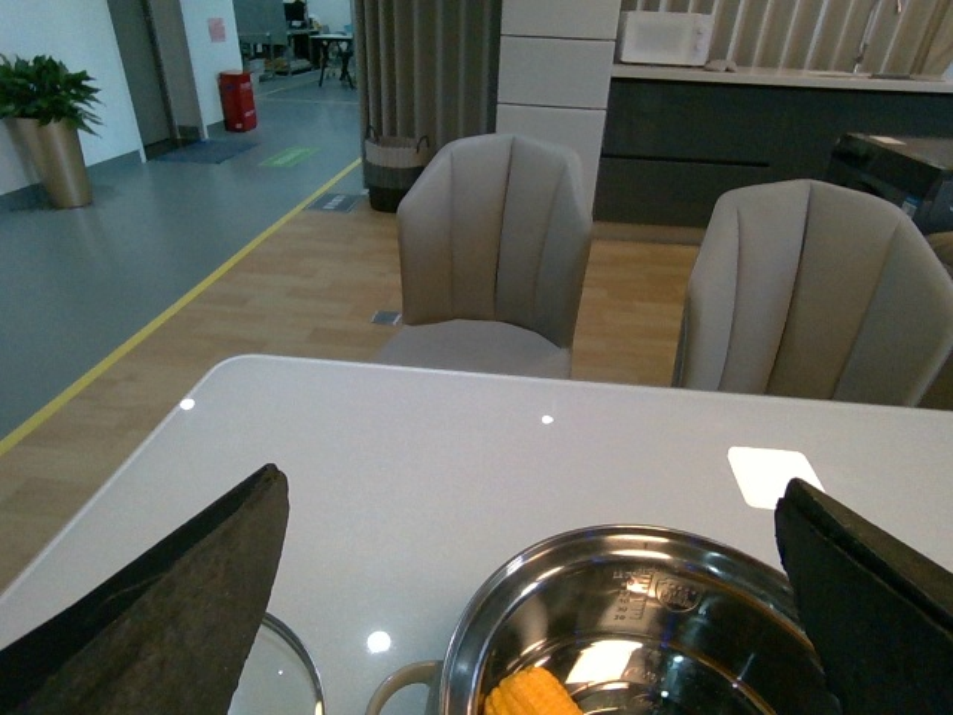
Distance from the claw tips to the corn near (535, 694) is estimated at 28.5 cm.
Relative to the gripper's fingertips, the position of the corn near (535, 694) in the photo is lower.
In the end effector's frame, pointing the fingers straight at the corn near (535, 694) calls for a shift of 2.5 cm right and 25.8 cm down.
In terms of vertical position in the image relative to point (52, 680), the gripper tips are further up.
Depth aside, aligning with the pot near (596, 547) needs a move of 6.6 cm right and 21.1 cm down.
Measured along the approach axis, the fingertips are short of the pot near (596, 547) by 18.4 cm.
